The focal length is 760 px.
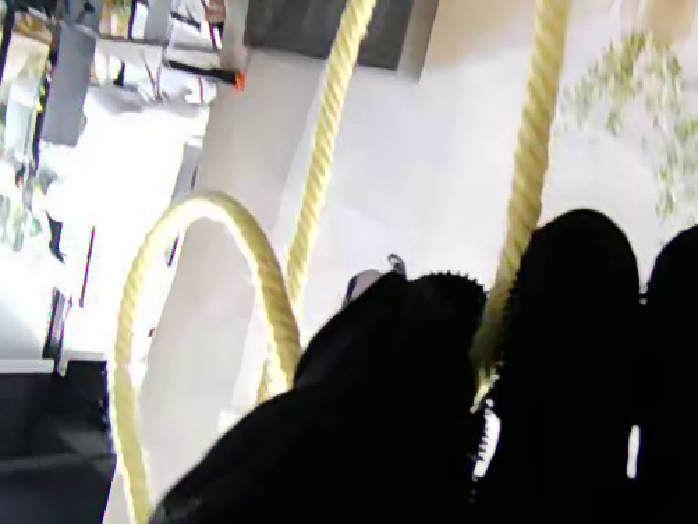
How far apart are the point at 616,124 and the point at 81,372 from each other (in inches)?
182.51

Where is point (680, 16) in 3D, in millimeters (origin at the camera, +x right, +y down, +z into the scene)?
(293, -220, 646)

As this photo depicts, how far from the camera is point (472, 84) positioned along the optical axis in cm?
79.6

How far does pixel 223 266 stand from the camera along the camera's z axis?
1.04 metres

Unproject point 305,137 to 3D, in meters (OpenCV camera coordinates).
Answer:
(-0.045, -0.149, 0.973)

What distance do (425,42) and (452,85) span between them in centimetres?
7.2

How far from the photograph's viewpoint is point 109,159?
8.474 ft

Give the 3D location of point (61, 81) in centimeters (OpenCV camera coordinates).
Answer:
(-75.5, -48.5, 235.2)

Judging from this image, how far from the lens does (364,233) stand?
0.89m

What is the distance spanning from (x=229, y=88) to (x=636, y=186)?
1.990ft

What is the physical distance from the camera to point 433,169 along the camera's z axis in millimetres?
821

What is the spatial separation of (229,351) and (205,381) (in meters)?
0.05

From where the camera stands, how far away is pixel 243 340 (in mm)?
1007

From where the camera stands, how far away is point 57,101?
2.38 m

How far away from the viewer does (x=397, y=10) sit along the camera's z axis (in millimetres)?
889

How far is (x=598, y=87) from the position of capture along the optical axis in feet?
2.29
